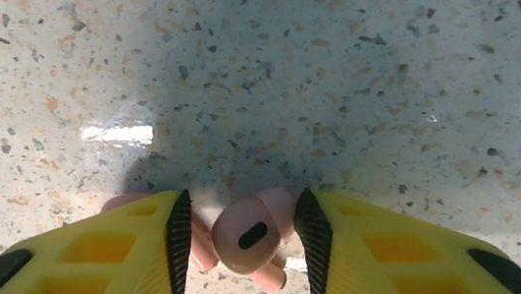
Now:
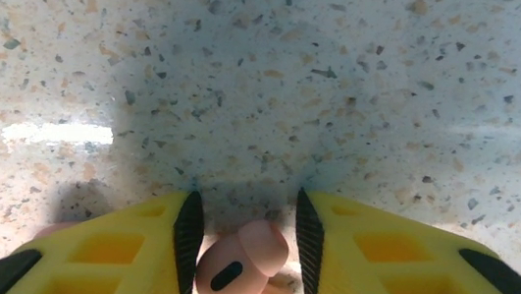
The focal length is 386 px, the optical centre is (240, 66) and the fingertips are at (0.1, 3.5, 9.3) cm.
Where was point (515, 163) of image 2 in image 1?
out of view
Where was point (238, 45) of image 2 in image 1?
[284, 16]
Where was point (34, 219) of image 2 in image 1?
[103, 190]
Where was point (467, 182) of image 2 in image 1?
out of view
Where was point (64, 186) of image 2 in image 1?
[128, 159]
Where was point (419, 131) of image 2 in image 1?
[480, 98]
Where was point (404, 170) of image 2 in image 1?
[466, 141]
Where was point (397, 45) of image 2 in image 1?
[450, 7]
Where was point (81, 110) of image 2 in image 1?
[141, 86]
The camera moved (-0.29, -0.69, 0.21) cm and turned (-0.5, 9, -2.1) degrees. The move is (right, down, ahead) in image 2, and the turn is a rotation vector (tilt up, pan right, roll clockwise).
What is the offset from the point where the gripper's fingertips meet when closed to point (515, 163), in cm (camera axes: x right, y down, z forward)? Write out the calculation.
Match in image 1: out of view, so can't triangulate
Estimated depth ≈ 8.9 cm
Right of the camera = (x - centre x) * depth / focal length = (515 - 240) * 8.9 / 386 = 6.3 cm
Down from the camera = (y - centre y) * depth / focal length = (163 - 66) * 8.9 / 386 = 2.2 cm
Offset = (right, down, depth) - fingertips = (6.3, 2.2, 8.9) - (0.1, 3.5, 9.3) = (6.2, -1.3, -0.4) cm
Between the fingers? no
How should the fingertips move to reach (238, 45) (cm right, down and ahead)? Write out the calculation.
Match in image 1: (284, 16)
Lens distortion: small
Without the rotation = (284, 16) rotated by (0.5, -9, 2.1) degrees = (225, 13)
Shift in y = 13 - 45 = -32 px
Pixels from centre = 13 - 66 = -53 px
Depth = (focal length * move down - pixels from centre * move ahead) / shift = (386 * (-0.69) - (-53) * 0.21) / (-32) = (-266.34 - (-11.13)) / (-32) = -255.21 / (-32) = 8.0 cm
Right of the camera = (x - centre x) * depth / focal length = (238 - 240) * 8.0 / 386 = 0.0 cm
Down from the camera = (y - centre y) * depth / focal length = (45 - 66) * 8.0 / 386 = -0.4 cm
Offset = (right, down, depth) - fingertips = (0.0, -0.4, 8.0) - (0.1, 3.5, 9.3) = (-0.1, -3.9, -1.3) cm
Between the fingers? no
